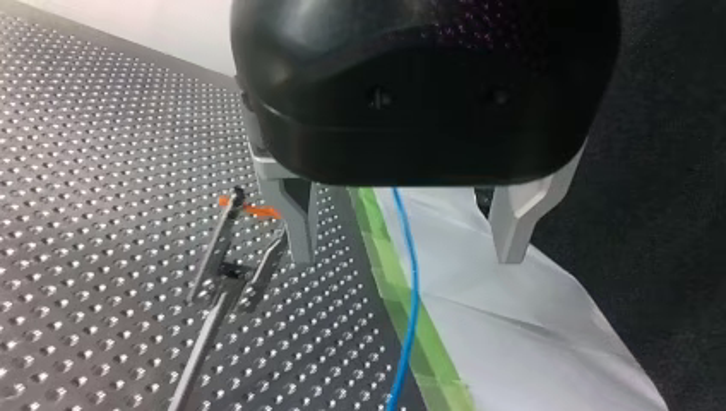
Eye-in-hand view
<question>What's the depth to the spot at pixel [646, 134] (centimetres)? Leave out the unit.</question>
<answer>74.0</answer>
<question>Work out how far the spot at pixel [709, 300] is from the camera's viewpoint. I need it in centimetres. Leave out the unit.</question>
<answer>61.8</answer>
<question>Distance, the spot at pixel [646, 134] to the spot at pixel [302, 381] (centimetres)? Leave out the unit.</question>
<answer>62.1</answer>
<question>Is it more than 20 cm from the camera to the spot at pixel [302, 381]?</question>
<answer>Yep.</answer>
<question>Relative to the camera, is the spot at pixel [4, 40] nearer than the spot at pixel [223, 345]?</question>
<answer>Nope.</answer>
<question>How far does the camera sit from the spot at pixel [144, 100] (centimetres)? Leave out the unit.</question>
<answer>62.5</answer>
